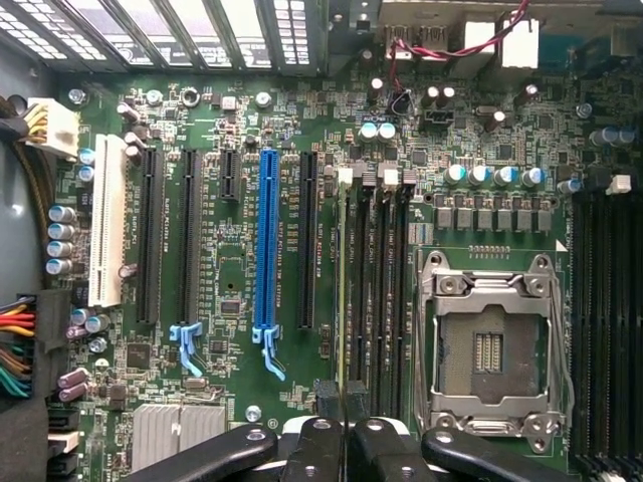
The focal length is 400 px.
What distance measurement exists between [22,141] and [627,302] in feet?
1.03

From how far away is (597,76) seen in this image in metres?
0.21

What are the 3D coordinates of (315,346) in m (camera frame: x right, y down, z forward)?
(-0.002, 0.053, 0.206)

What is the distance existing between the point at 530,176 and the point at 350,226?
0.10 meters

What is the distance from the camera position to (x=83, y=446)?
205 mm

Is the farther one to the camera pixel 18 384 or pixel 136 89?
pixel 136 89

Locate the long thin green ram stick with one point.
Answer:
(343, 272)

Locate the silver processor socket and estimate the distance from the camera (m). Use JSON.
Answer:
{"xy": [488, 347], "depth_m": 0.203}

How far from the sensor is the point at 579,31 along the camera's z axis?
0.632ft

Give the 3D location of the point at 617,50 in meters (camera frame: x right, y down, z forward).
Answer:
(0.142, -0.093, 0.187)

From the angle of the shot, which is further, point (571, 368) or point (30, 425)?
point (571, 368)

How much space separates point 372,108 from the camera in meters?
0.21

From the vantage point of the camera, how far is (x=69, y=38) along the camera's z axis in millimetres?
179

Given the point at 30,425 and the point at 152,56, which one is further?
the point at 152,56

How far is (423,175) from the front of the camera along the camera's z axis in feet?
0.69

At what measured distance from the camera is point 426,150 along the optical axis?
0.686 ft

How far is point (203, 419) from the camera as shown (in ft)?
0.65

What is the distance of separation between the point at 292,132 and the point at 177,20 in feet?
0.24

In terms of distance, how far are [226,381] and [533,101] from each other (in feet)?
0.72
